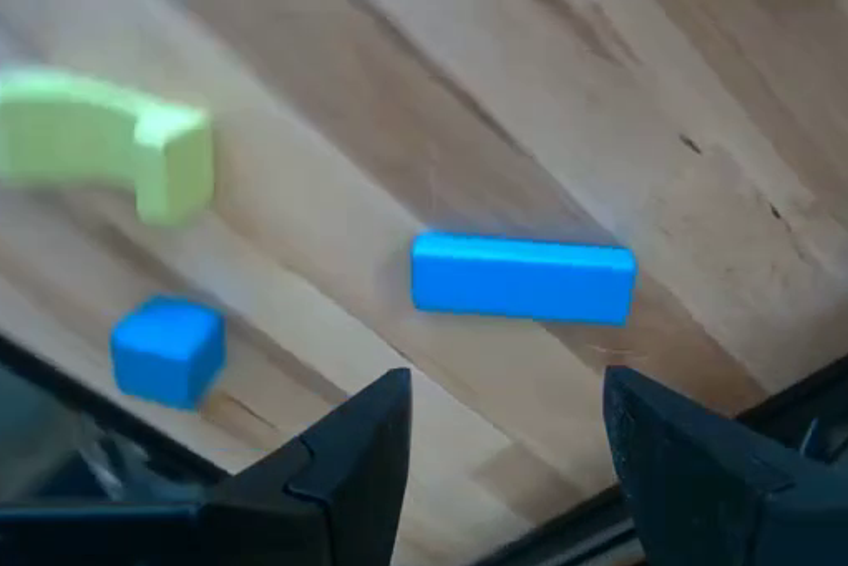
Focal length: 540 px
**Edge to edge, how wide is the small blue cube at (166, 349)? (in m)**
0.044 m.

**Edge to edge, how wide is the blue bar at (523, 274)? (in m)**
0.028 m.

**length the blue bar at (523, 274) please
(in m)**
0.077 m.

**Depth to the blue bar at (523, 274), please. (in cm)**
18.4 cm.

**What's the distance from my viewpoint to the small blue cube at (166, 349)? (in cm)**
20.4 cm.

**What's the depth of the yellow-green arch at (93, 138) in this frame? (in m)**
0.174 m.

